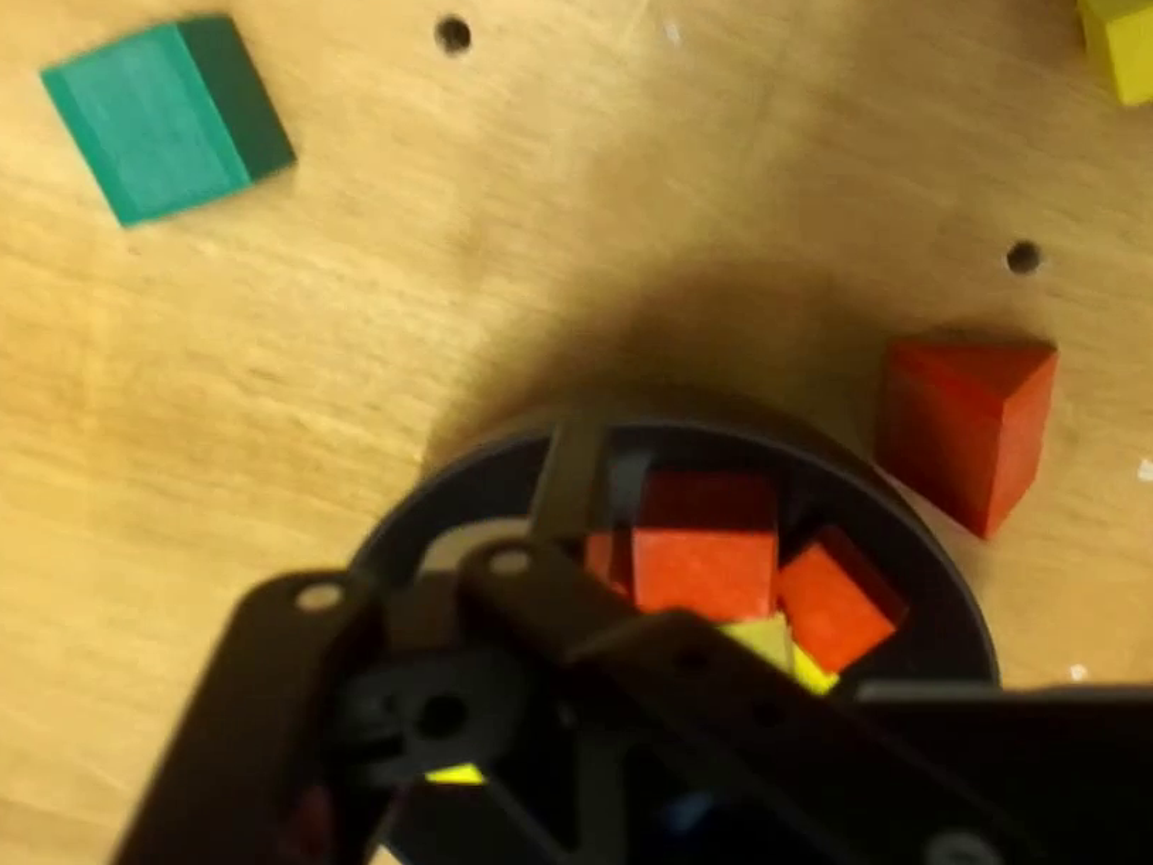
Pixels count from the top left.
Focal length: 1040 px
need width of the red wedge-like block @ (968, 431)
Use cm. approximately 4.4 cm
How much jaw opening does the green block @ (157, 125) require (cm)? approximately 4.5 cm
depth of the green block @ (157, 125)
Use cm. approximately 24.6 cm
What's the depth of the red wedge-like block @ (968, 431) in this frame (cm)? approximately 26.0 cm
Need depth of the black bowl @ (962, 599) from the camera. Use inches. approximately 10.2 in
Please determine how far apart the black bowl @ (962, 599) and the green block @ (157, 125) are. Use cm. approximately 22.6 cm
